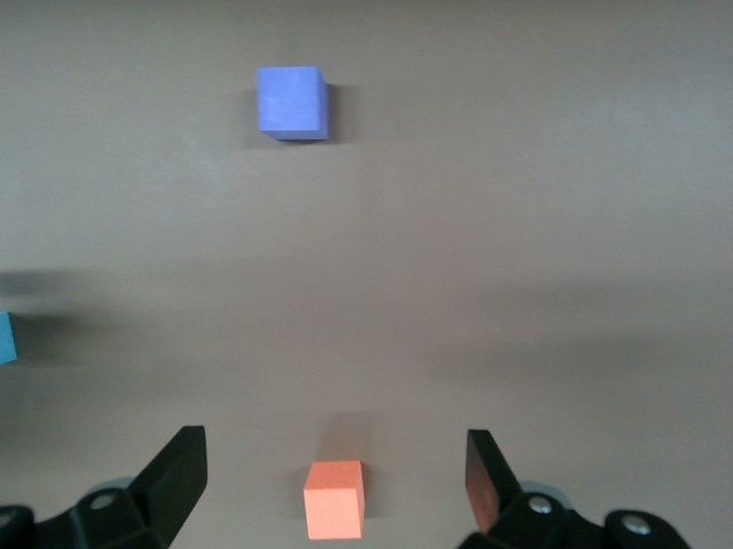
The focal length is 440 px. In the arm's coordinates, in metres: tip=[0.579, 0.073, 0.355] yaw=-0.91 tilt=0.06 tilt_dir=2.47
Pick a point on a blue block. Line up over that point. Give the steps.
Blue block: at (291, 92)
Going straight down, the gripper lands at: (375, 288)
Offset right in the image ≈ -0.076 m
Offset up in the image ≈ 0.202 m
Image right, in the arm's axes = (cos(yaw), sin(yaw)) = (cos(-0.91), sin(-0.91)) = (0.614, -0.790)
Image up, in the arm's axes = (-sin(yaw), cos(yaw)) = (0.790, 0.614)
Move = offset right * image right + offset up * image up = -0.076 * (0.614, -0.790) + 0.202 * (0.790, 0.614) = (0.113, 0.184) m
New position = tip + move = (0.579, 0.073) + (0.113, 0.184) = (0.692, 0.257) m
Length of the move = sqrt(0.113^2 + 0.184^2) = 0.216 m
Lined up before the move (within 0.02 m)? 0.216 >= 0.02, so no
